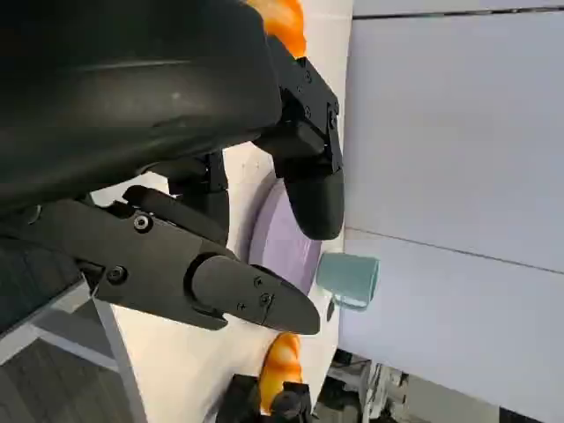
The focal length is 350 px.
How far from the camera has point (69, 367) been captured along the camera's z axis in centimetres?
108.4

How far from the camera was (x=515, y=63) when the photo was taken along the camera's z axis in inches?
18.96

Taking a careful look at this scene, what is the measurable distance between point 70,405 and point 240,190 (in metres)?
1.190

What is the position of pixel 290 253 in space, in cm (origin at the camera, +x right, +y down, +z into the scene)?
(0.5, 5.5, 47.0)

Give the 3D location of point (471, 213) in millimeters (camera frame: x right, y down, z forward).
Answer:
(321, 1, 599)

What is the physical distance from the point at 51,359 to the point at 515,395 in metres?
1.218

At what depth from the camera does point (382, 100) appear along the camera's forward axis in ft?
1.977

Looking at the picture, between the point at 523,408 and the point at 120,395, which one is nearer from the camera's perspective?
the point at 523,408

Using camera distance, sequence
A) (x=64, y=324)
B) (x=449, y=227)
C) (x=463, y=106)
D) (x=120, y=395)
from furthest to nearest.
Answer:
1. (x=120, y=395)
2. (x=64, y=324)
3. (x=449, y=227)
4. (x=463, y=106)

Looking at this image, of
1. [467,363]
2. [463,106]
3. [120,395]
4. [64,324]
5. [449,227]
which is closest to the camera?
[463,106]

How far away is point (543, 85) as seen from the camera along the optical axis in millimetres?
474

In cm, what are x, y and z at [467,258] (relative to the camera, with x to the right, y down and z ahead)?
(33.3, 8.5, 63.7)

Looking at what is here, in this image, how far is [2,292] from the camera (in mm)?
880

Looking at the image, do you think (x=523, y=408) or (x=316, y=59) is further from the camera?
(x=523, y=408)

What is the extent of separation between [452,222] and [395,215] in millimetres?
105

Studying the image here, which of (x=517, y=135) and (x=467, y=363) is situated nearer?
(x=517, y=135)

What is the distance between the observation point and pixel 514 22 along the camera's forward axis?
0.467 metres

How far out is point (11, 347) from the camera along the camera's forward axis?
2.935ft

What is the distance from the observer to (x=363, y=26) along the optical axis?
0.569 m

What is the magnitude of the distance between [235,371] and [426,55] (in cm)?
52.8

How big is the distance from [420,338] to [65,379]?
1.065 metres

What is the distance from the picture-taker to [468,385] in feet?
2.481

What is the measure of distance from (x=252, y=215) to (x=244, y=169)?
0.176 feet
